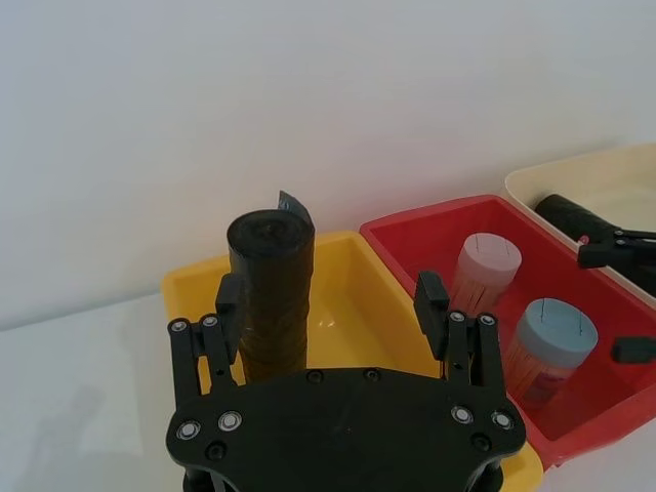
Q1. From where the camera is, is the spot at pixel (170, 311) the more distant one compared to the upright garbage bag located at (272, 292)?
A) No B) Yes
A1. B) Yes

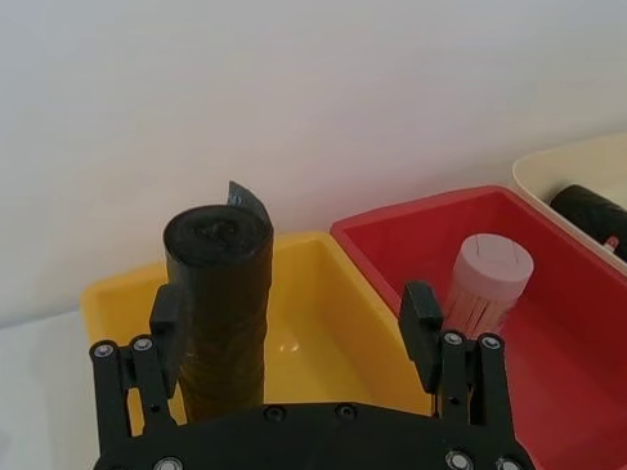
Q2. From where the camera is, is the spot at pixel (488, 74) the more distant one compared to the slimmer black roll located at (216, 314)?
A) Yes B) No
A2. A) Yes

